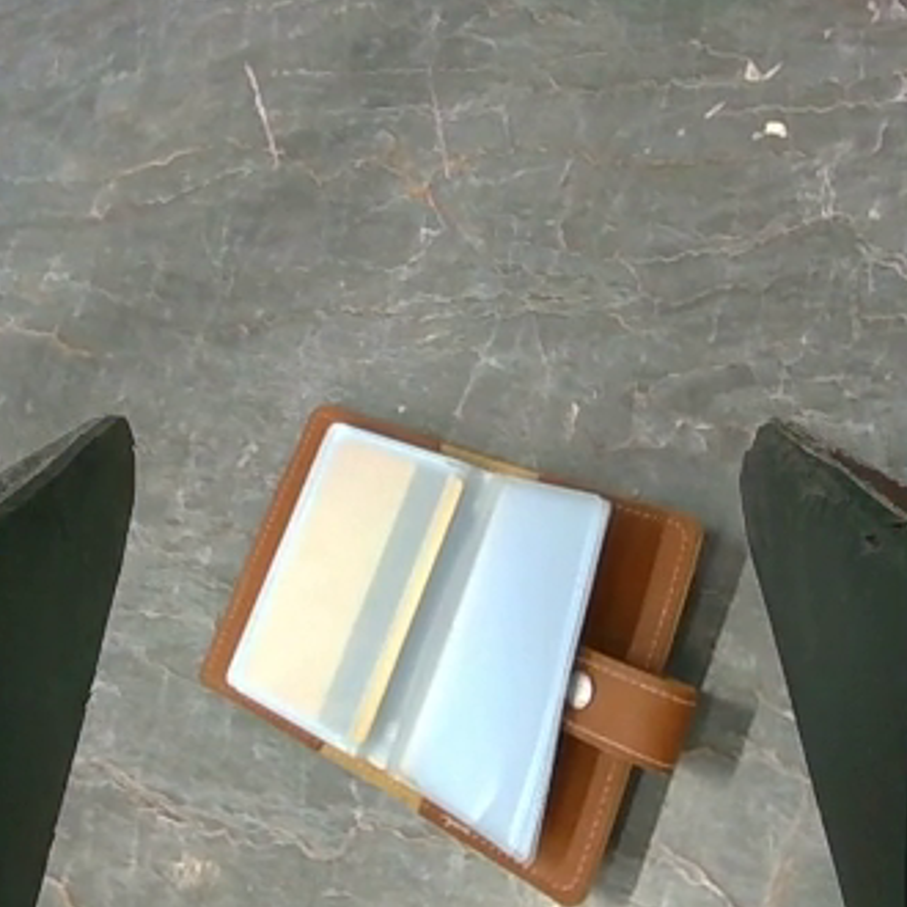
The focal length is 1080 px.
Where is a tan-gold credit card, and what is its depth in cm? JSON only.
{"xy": [364, 534], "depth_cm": 34.9}
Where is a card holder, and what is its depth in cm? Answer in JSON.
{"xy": [628, 726], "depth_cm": 26.8}
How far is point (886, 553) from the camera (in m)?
0.102
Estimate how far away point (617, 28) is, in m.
0.397
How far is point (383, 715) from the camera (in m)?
0.325
